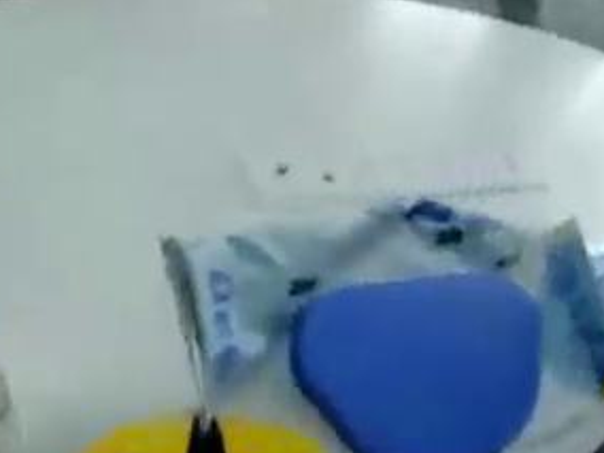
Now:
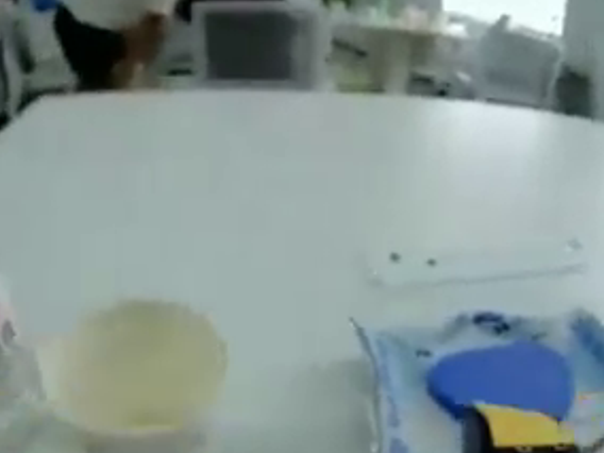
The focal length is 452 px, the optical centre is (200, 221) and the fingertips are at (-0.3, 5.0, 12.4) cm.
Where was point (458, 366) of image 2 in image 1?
[335, 314]
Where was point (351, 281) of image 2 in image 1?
[223, 200]
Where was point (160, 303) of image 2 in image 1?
out of view
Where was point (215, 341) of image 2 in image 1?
out of view
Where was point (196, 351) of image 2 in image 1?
out of view
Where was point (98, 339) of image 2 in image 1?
out of view
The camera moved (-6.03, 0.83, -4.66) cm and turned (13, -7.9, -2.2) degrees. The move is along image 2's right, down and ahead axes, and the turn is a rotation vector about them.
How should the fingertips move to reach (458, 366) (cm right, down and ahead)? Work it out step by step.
In image 1: (335, 314)
Lens distortion: too large to triangulate
Estimated depth ≈ 22.4 cm
Right of the camera ≈ 15.1 cm
Down from the camera ≈ 8.5 cm
From the fingertips = (right, down, depth) − fingertips = (15.1, 8.5, 22.4) − (-0.3, 5.0, 12.4) = (15.4, 3.5, 10.0) cm
Between the fingers? no
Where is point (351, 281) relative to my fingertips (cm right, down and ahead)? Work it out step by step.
In image 1: (223, 200)
Lens distortion: too large to triangulate
Estimated depth ≈ 32.0 cm
Right of the camera ≈ 11.2 cm
Down from the camera ≈ 4.5 cm
From the fingertips = (right, down, depth) − fingertips = (11.2, 4.5, 32.0) − (-0.3, 5.0, 12.4) = (11.5, -0.5, 19.6) cm
Between the fingers? no
